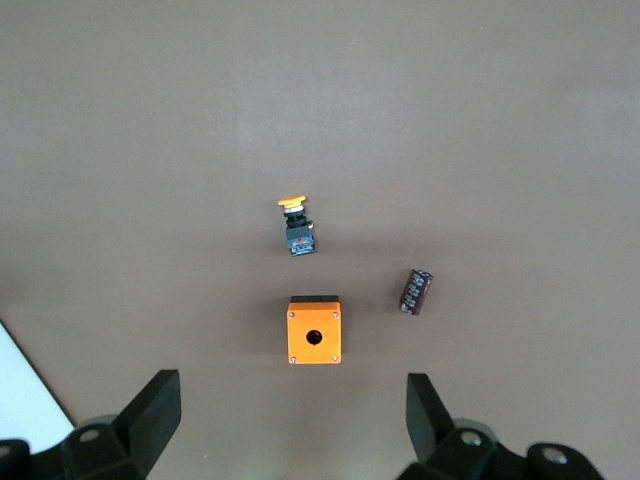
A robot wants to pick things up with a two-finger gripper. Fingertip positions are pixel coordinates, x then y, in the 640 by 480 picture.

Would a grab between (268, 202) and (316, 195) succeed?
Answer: Yes

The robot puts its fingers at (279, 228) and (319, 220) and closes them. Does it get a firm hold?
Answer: Yes

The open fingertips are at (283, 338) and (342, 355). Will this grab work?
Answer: Yes

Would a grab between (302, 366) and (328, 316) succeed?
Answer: No

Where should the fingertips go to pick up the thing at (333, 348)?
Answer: [[283, 327], [346, 327]]

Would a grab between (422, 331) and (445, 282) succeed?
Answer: No

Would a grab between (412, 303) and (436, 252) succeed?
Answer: No

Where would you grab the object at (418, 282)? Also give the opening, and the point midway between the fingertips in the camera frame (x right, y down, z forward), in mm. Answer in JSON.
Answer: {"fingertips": [[398, 285], [429, 294]], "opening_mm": 49, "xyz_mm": [134, 71, 568]}

